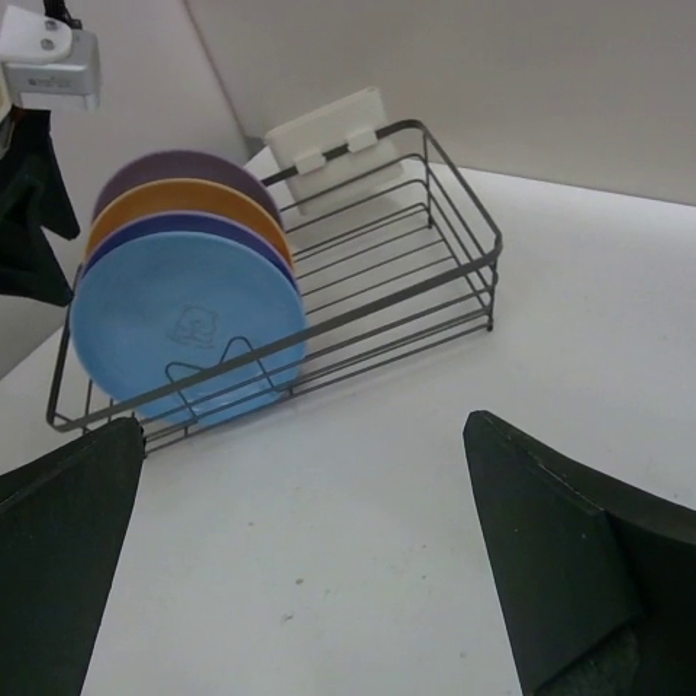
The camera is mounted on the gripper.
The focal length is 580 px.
To hide the part of the tan-yellow plate @ (187, 197), which half of the photo should you cover, the right or left?
=> left
To set a sponge in the same half of the image as the part of the tan-yellow plate @ (187, 197), should the robot put it in the right or left half?
=> left
If a hook dragged the blue plate @ (187, 326) horizontally until it lined up with the picture's centre, would it move left or right?
=> right
